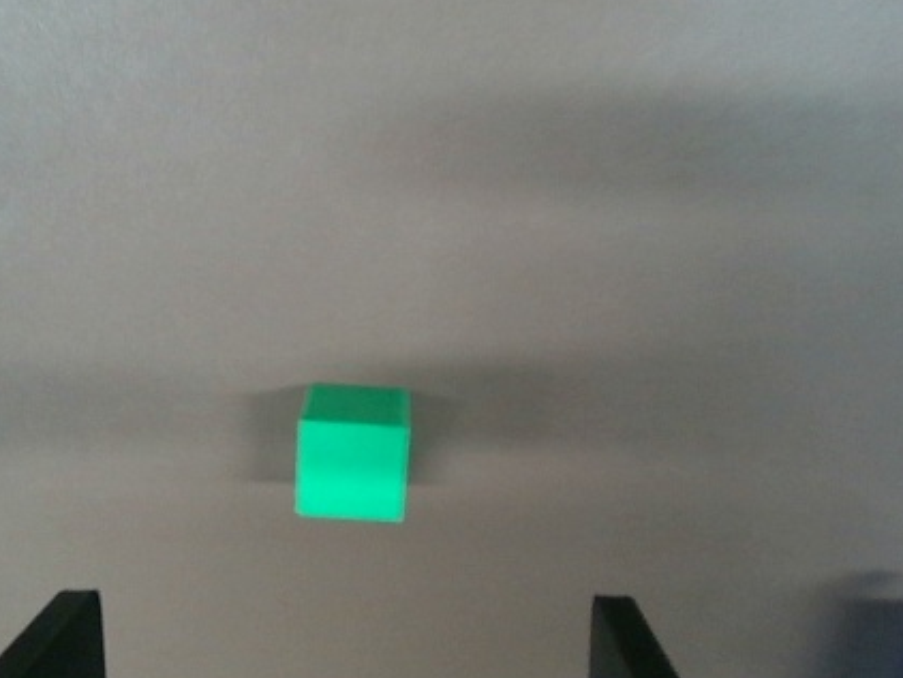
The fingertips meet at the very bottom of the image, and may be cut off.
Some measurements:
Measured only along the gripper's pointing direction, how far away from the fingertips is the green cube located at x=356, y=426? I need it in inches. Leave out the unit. 3.7
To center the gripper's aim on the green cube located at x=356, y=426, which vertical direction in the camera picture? up
